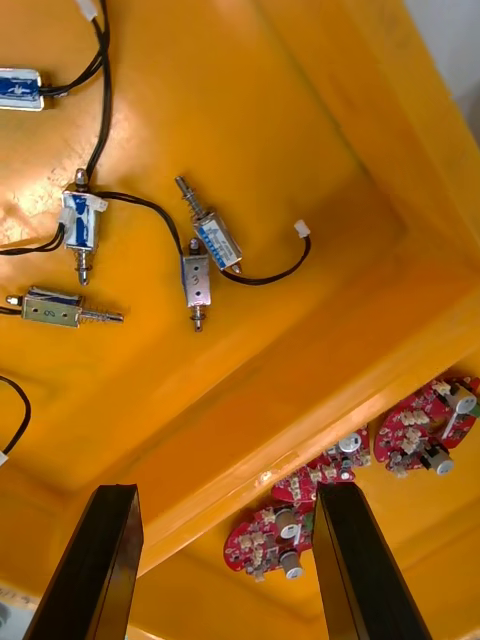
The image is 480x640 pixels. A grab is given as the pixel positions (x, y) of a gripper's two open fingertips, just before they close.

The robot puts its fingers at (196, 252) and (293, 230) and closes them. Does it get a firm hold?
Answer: No

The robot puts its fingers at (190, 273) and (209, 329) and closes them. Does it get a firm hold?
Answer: No

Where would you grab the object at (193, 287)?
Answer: [[160, 265], [256, 245]]

